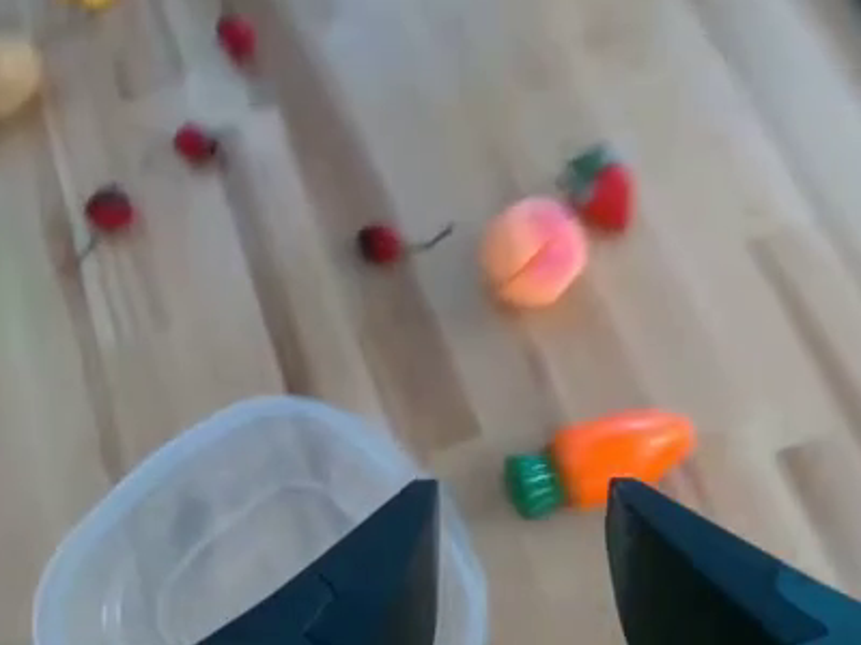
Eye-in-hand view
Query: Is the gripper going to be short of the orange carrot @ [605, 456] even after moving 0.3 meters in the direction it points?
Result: No.
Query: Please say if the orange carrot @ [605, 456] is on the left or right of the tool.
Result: Right.
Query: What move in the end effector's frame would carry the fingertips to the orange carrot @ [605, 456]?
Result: 0.056 meters to the right, 0.088 meters down, 0.199 meters forward.
